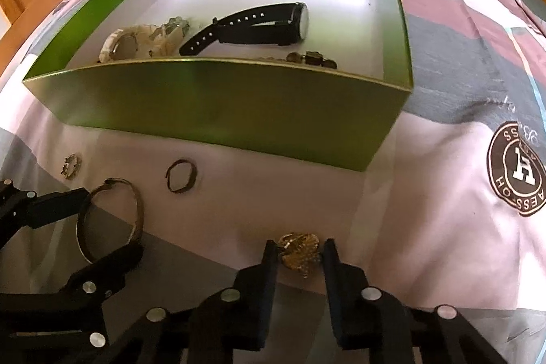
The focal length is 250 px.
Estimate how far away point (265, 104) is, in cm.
10.0
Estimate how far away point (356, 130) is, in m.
0.106
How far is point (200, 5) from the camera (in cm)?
20.5
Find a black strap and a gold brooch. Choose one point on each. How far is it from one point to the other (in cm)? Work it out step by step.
Black strap: at (240, 28), depth ≈ 16.8 cm
Gold brooch: at (299, 253), depth ≈ 12.0 cm
Gap in the image plane ≈ 16.5 cm
Depth gap = 16.8 - 12.0 = 4.8 cm
Straight-line distance = √(gap in the image plane² + depth gap²) = √(16.5² + 4.8²) = 17.2 cm
